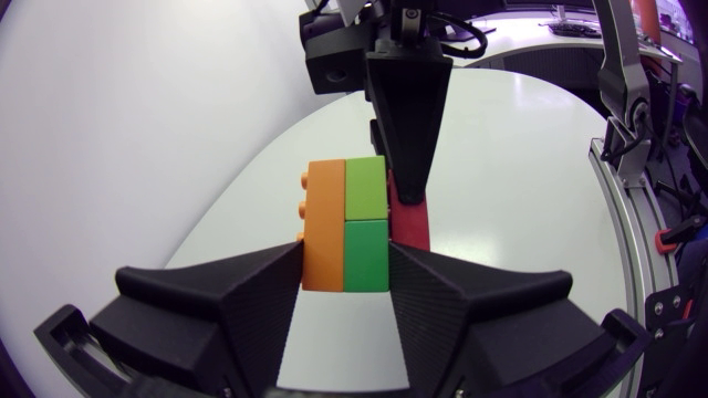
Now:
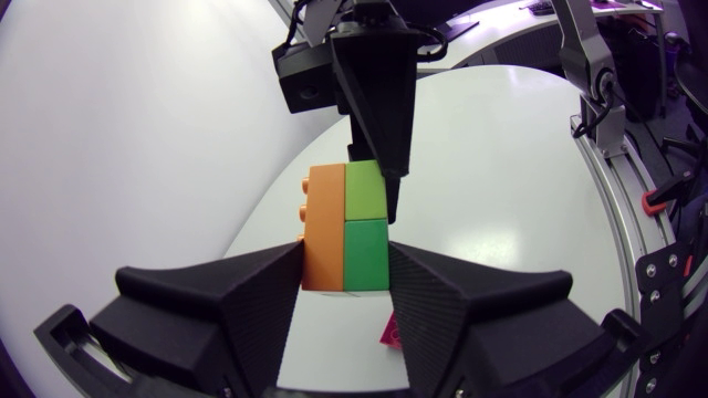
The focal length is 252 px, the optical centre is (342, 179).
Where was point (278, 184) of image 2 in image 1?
[266, 157]
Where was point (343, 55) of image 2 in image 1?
moved
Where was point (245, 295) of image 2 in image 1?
on the gripper
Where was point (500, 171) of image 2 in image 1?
[514, 177]
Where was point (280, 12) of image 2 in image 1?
out of view
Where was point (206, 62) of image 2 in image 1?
[211, 19]
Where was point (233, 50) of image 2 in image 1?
[241, 12]
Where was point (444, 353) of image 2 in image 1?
on the gripper
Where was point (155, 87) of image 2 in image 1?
[153, 37]
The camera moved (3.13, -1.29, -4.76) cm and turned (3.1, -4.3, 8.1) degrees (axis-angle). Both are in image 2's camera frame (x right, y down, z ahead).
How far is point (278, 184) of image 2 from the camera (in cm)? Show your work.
In image 1: (266, 157)
Lens distortion: small
Without the rotation = (266, 157) rotated by (-3.1, 4.3, -8.1) degrees = (285, 180)
Disparity in x = 285 - 278 = 7 px, too small to triangulate
Estimated depth ≈ 83.0 cm
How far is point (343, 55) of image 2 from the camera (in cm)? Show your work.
In image 1: it moved, so can't triangulate
Estimated depth ≈ 12.3 cm
